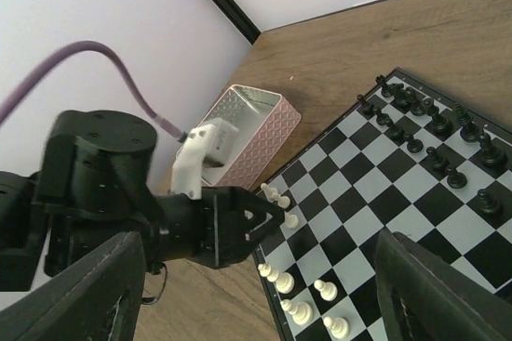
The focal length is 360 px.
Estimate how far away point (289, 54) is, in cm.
72.1
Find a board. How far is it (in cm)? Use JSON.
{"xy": [355, 184], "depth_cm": 39.1}
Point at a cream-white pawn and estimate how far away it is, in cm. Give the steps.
Location: (302, 311)
Edge pixels: (289, 299), (309, 321)
Span in the image = √((309 - 289)² + (321 - 299)²) = 30 px
True span ≈ 2.8 cm
Distance from the camera = focal length · true span / span in the image = 360 · 2.8 / 30 = 33.6 cm
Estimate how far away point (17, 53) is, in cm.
63.9
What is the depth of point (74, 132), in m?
0.236
